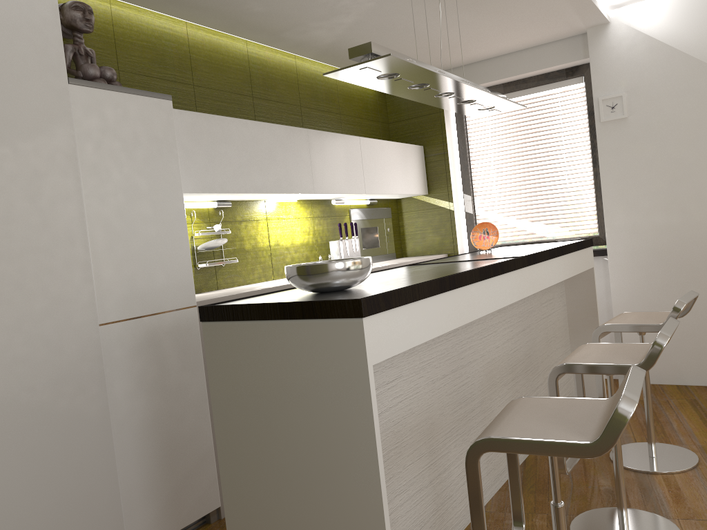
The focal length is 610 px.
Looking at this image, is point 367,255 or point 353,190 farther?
point 367,255

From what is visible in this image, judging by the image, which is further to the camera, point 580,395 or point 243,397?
point 580,395

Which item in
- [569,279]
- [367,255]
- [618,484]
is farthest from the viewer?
[367,255]

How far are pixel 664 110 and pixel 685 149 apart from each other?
0.31 metres

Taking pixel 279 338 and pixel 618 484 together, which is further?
pixel 618 484

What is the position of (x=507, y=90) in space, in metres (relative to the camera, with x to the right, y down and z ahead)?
(1.30, -1.47, 5.17)

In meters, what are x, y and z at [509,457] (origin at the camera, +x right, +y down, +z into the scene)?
(0.51, 0.63, 2.00)

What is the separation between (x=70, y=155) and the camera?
2475 millimetres

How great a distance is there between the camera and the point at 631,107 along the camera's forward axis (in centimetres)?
443

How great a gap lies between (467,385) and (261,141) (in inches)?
74.0

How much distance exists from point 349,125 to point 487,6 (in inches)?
62.4

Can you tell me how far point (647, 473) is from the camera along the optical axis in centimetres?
302

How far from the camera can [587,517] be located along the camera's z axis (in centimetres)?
261

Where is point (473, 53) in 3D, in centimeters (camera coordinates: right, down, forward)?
(95, -168, 486)

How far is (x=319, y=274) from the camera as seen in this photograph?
2022 mm

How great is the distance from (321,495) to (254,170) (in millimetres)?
2181

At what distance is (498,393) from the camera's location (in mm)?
3095

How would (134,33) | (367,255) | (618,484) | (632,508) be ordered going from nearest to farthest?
(618,484) < (632,508) < (134,33) < (367,255)

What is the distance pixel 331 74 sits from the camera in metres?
2.52

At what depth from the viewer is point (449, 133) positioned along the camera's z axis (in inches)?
212

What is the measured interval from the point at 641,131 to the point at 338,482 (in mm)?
3708

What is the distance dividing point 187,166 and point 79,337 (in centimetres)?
109

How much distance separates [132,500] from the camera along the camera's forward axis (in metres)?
2.61
